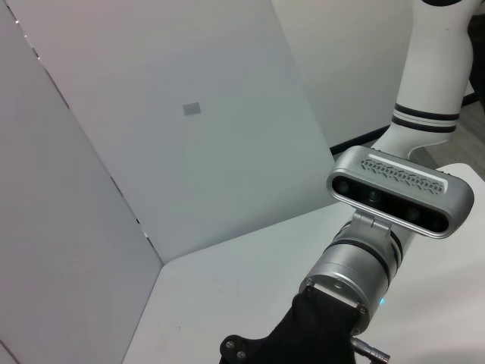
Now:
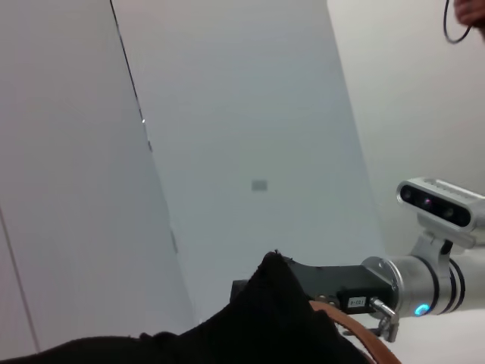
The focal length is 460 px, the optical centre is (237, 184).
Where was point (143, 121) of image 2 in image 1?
[41, 61]
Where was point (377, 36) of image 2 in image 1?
out of view
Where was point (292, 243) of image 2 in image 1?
[237, 161]
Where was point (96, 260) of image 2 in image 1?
[40, 240]
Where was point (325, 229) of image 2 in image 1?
[267, 140]
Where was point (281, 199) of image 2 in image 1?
[217, 118]
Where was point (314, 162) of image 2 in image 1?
[244, 73]
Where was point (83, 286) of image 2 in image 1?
[36, 272]
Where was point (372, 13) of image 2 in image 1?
out of view
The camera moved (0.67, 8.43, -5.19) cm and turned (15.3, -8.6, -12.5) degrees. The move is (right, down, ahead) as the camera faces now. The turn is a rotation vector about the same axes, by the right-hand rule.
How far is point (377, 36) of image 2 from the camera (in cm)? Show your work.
Same point in image 1: out of view, so can't triangulate
Estimated depth ≈ 128.4 cm
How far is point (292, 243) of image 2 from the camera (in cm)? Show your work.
Same point in image 1: (237, 161)
Lens distortion: small
With the camera's turn undone = (237, 161) rotated by (-15.3, 8.6, 12.5) degrees = (299, 293)
Parallax in y = 293 − 243 = 50 px
Pixels from centre = 293 − 184 = 109 px
Depth = (focal length × move down − pixels from centre × move ahead) ÷ parallax = (460 × 8.43 − 109 × (-5.19)) ÷ 50 = (3877.8 − (-565.71)) ÷ 50 = 4443.51 ÷ 50 = 88.9 cm
